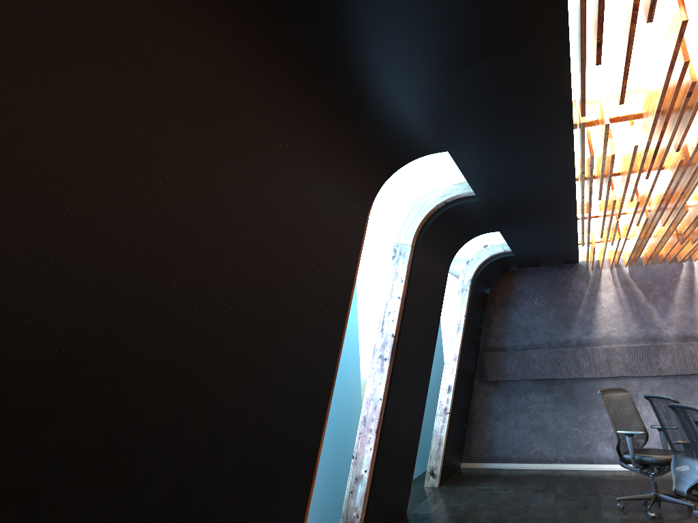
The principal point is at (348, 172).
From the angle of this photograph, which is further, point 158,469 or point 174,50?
point 158,469

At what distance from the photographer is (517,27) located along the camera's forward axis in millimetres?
2836

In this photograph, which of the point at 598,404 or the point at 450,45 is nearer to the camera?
the point at 450,45

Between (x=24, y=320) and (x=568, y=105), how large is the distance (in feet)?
10.3

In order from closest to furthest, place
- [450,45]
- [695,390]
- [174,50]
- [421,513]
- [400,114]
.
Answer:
[174,50] < [450,45] < [400,114] < [421,513] < [695,390]

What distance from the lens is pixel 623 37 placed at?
113 inches

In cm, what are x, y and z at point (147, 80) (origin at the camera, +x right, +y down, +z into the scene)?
(-75, -34, 223)

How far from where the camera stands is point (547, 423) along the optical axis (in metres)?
9.27

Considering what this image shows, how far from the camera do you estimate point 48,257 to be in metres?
1.91

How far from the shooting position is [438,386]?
433 inches

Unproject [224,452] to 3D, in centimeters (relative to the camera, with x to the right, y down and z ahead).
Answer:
(-62, 141, 300)

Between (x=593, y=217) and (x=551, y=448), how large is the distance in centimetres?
439

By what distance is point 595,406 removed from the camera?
29.9ft

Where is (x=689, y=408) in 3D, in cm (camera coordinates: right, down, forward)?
(226, 157, 397)

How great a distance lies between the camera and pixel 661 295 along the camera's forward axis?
923cm

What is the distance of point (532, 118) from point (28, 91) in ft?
9.86

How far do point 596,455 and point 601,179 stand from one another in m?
6.11

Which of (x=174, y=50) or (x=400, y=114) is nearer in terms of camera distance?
(x=174, y=50)

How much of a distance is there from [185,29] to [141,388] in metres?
1.43

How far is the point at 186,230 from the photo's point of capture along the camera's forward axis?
8.31 ft

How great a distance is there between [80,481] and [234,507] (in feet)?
4.14

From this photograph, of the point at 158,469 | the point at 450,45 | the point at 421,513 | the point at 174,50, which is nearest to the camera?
the point at 174,50

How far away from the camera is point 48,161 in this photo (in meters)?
1.87
